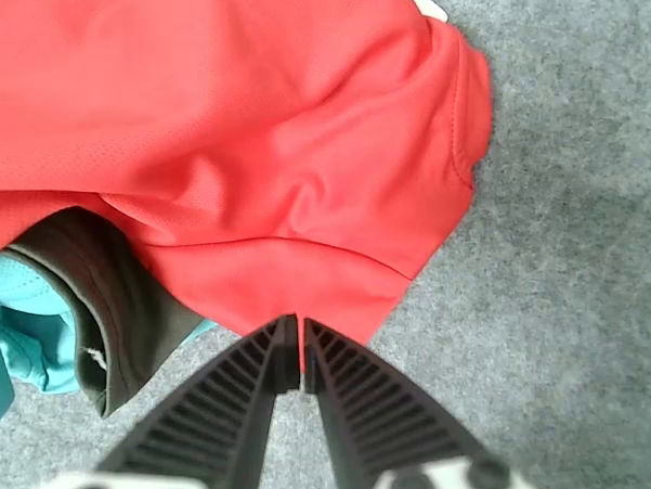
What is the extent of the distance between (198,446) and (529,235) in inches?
6.89

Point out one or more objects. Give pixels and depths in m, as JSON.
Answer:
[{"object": "dark olive shirt", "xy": [113, 308], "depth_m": 0.163}, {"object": "red shirt", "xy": [264, 148], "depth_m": 0.176}]

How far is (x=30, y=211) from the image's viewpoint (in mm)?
133

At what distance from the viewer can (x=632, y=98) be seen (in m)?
0.208

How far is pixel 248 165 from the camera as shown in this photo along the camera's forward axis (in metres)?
0.174

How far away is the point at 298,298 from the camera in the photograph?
0.189 metres

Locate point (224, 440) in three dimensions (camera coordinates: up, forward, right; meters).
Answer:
(-0.035, 0.089, -0.018)

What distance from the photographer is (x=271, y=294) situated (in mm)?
185

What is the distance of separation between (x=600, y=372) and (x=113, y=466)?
0.207 m

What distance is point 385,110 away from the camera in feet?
0.593

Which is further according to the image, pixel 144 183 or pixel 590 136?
pixel 590 136

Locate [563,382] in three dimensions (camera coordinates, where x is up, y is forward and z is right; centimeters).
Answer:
(-6.0, 21.9, 10.4)

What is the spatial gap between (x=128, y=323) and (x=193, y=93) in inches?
3.23

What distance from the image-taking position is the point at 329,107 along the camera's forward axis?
178mm

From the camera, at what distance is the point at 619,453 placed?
217 mm

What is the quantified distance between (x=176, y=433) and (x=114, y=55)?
11.9cm

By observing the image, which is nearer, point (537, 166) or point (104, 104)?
point (104, 104)

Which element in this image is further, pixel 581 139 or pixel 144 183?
pixel 581 139
